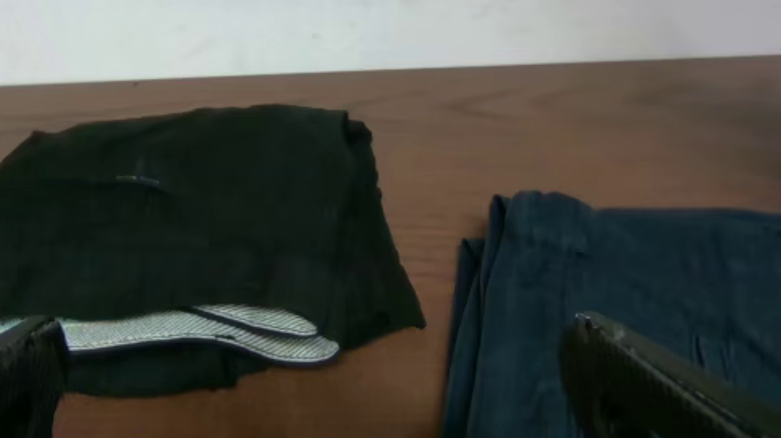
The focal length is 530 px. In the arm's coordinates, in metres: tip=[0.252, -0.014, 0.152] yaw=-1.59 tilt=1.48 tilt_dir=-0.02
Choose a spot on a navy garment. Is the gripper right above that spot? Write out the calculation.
Navy garment: at (709, 277)
Going straight down, the gripper lands: below the image
Offset right in the image ≈ 0.210 m
Offset up in the image ≈ 0.140 m
Image right, in the arm's axes = (cos(yaw), sin(yaw)) = (cos(-1.59), sin(-1.59)) = (-0.019, -1.000)
Image up, in the arm's axes = (-sin(yaw), cos(yaw)) = (1.000, -0.019)
Move = offset right × image right + offset up × image up = 0.210 × (-0.019, -1.000) + 0.140 × (1.000, -0.019) = (0.136, -0.213) m
Goal = tip + move = (0.252, -0.014) + (0.136, -0.213) = (0.388, -0.227) m
Length of the move = √(0.136² + (-0.213)²) = 0.253 m
Lined up (within 0.02 m)? 0.253 ≥ 0.02, so no
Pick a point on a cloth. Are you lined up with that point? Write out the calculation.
Cloth: at (180, 230)
Going straight down, the gripper lands: below the image
Offset right in the image ≈ -0.076 m
Offset up in the image ≈ 0.164 m
Image right, in the arm's axes = (cos(yaw), sin(yaw)) = (cos(-1.59), sin(-1.59)) = (-0.019, -1.000)
Image up, in the arm's axes = (-sin(yaw), cos(yaw)) = (1.000, -0.019)
Move = offset right × image right + offset up × image up = -0.076 × (-0.019, -1.000) + 0.164 × (1.000, -0.019) = (0.165, 0.073) m
Goal = tip + move = (0.252, -0.014) + (0.165, 0.073) = (0.417, 0.059) m
Length of the move = √(0.165² + 0.073²) = 0.180 m
Lined up (within 0.02 m)? 0.180 ≥ 0.02, so no
